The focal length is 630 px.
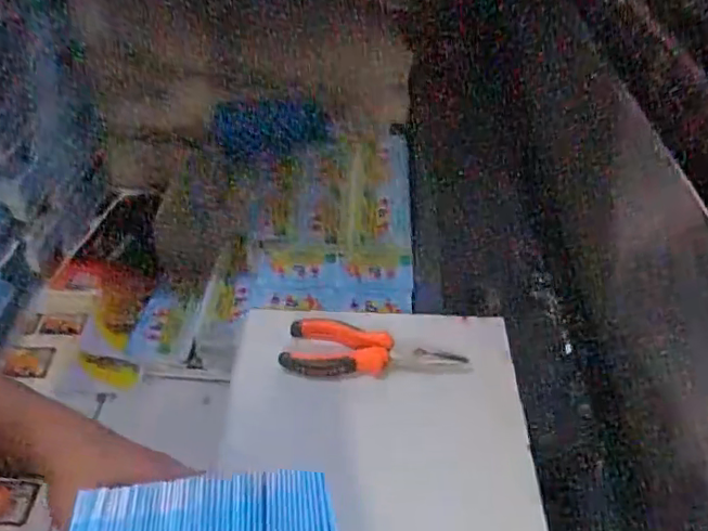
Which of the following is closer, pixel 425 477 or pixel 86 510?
pixel 86 510

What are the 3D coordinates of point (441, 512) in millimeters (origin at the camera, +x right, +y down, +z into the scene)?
(84, 237, 606)

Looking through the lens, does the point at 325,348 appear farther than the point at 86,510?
Yes

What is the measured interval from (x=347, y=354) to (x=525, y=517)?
22.2cm

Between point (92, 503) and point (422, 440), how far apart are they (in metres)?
0.316

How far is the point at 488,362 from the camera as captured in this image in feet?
1.816

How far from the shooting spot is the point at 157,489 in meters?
0.350

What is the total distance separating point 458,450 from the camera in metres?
0.589

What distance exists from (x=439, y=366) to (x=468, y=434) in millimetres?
75

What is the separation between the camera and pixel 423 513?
1.996 feet

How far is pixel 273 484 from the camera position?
34.8 cm

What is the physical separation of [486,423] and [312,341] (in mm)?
173

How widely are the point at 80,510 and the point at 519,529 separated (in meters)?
0.402

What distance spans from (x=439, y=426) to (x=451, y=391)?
41 millimetres

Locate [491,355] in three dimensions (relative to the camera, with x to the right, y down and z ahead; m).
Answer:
(0.120, 0.080, 0.554)

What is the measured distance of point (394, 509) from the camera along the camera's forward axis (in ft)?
1.985

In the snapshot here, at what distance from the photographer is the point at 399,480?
0.602 meters

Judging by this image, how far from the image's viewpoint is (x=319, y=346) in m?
0.580

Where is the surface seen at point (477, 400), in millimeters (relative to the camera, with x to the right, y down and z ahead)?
(109, 120, 560)

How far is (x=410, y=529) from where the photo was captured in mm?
607
